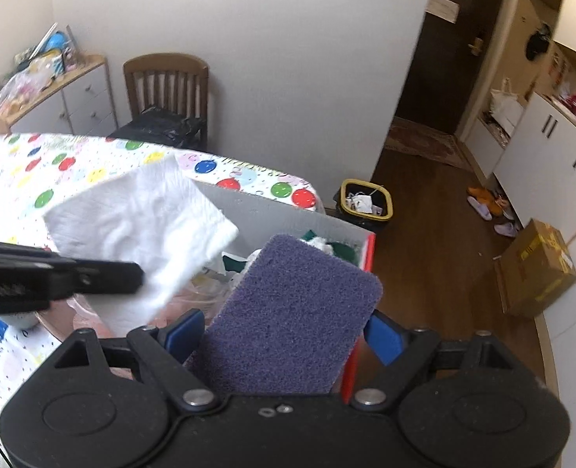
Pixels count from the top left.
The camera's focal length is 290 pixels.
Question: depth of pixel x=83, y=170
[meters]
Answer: 0.462 meters

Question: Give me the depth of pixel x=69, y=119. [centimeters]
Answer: 86.7 centimeters

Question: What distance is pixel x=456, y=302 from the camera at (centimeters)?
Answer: 125.6 centimeters

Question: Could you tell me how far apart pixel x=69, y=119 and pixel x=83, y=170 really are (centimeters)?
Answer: 71.5 centimeters

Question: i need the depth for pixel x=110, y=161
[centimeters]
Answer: 48.5 centimeters

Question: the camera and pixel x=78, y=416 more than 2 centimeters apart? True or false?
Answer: True

